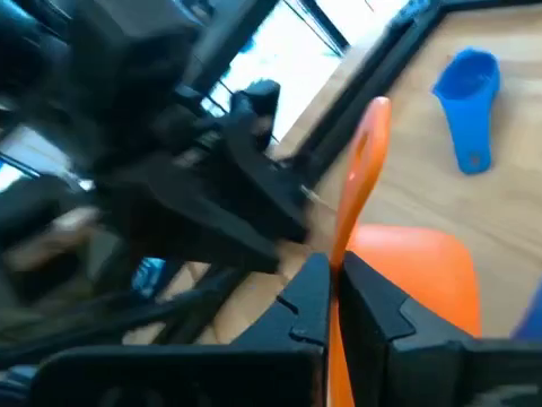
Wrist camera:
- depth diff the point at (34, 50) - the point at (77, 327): -27.8 cm
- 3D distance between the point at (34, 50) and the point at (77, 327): 38.3 cm
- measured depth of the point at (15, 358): 43.8 cm
